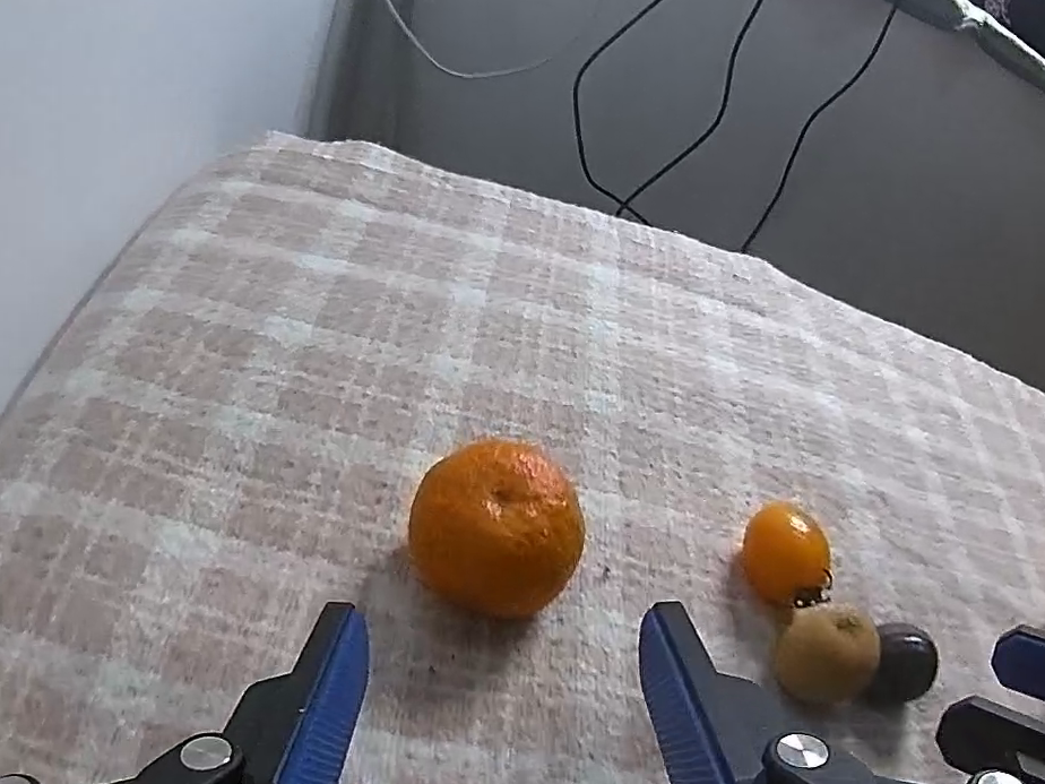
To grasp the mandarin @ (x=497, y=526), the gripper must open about 3.9 cm.
